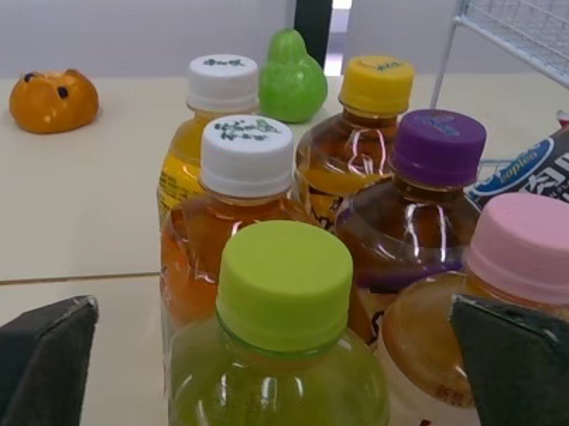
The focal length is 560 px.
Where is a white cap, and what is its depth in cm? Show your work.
Pixel: (246, 150)
Edge pixels: (201, 155), (292, 155)
Size in pixels = 292 − 201 = 91 px
Physical size ≈ 2.9 cm
Depth = focal length × physical size / size in pixels = 560 × 2.9 / 91 = 17.8 cm
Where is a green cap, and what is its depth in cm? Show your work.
Pixel: (284, 270)
Edge pixels: (219, 279), (348, 294)
Size in pixels = √((348 − 219)² + (294 − 279)²) = 130 px
Physical size ≈ 2.9 cm
Depth = focal length × physical size / size in pixels = 560 × 2.9 / 130 = 12.5 cm
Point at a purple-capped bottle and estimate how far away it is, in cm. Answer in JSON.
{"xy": [405, 227], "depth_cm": 19.5}
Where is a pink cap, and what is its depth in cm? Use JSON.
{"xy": [538, 246], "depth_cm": 13.0}
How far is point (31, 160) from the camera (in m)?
0.487
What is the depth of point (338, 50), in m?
0.837
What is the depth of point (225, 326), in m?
0.131
